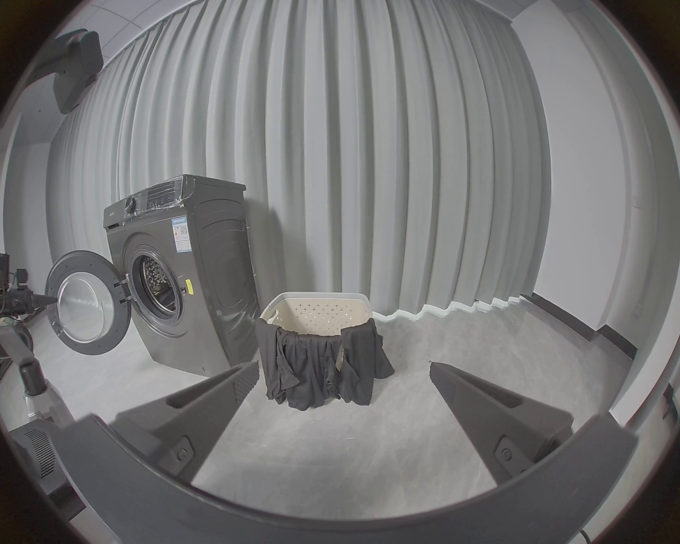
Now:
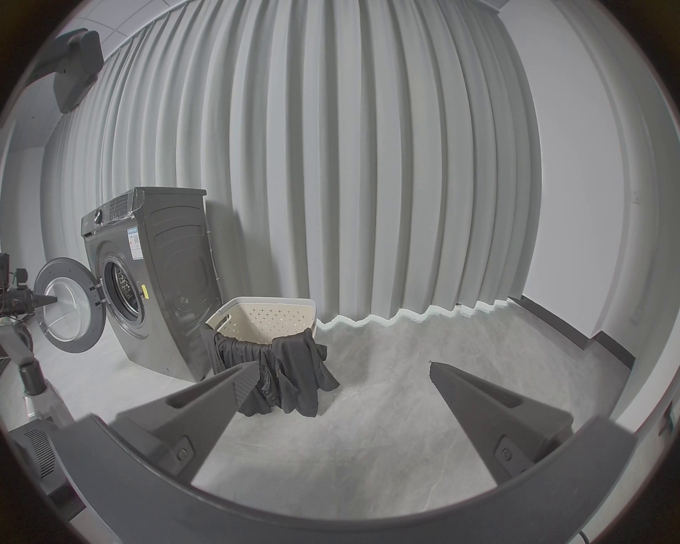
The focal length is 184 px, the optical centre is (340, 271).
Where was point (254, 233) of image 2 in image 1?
[291, 230]
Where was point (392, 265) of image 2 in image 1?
[421, 262]
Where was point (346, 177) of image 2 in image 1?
[382, 179]
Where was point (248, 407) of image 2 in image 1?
[304, 400]
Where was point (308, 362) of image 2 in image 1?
[372, 351]
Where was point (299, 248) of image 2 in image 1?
[335, 246]
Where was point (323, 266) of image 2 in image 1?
[359, 263]
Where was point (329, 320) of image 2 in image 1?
hidden
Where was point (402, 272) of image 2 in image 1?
[429, 270]
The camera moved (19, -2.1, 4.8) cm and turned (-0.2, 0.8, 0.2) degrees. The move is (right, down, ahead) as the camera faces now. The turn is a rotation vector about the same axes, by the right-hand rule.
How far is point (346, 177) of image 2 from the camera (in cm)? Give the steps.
In image 1: (382, 179)
Lens distortion: too large to triangulate
Depth ≈ 91.7 cm
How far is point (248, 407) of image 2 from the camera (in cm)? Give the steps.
In image 1: (304, 400)
Lens distortion: too large to triangulate
Depth ≈ 51.3 cm
